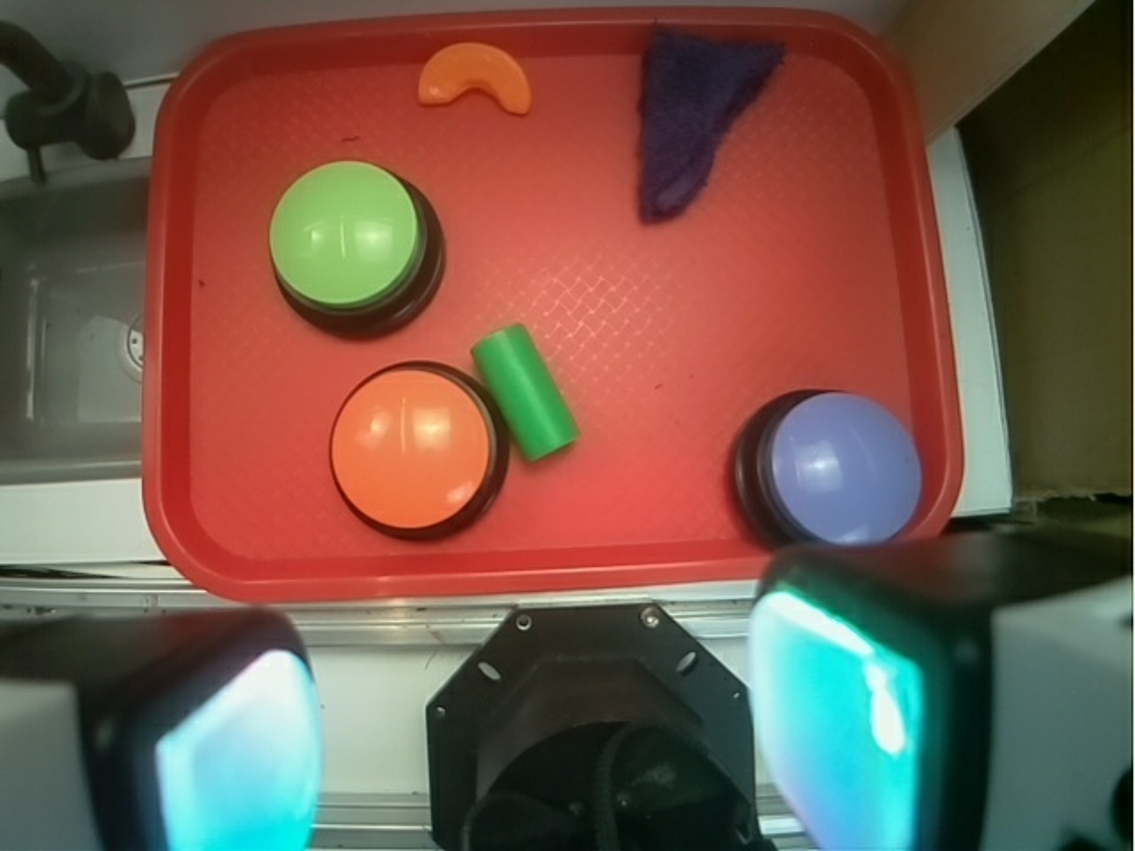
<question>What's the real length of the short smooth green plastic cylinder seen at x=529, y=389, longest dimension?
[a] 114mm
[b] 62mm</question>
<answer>b</answer>
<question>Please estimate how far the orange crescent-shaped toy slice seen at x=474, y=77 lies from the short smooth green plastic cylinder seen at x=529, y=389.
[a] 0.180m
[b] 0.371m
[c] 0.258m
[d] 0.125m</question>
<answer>a</answer>
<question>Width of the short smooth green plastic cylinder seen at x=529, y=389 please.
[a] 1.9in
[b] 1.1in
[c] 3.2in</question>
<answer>b</answer>
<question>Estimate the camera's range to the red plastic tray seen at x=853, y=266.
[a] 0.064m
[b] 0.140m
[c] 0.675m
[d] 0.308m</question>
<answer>d</answer>
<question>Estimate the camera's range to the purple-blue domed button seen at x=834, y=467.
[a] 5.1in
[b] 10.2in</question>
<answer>b</answer>
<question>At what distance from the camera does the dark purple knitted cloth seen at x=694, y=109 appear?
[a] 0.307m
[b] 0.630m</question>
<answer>a</answer>
